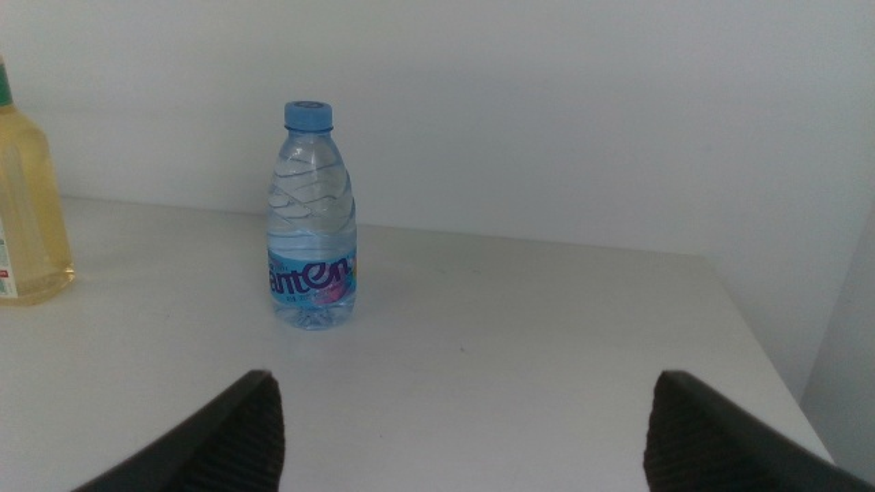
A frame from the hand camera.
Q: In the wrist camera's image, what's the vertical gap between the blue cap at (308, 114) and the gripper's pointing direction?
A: 0.8 cm up
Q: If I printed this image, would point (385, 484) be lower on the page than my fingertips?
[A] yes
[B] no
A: A
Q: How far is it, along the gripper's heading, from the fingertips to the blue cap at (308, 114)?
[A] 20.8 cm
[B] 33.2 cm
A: B
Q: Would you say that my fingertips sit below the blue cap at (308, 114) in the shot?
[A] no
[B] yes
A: B
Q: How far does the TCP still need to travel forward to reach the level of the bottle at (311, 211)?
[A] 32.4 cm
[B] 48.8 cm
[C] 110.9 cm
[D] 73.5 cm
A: A
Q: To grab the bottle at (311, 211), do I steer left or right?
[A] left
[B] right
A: A
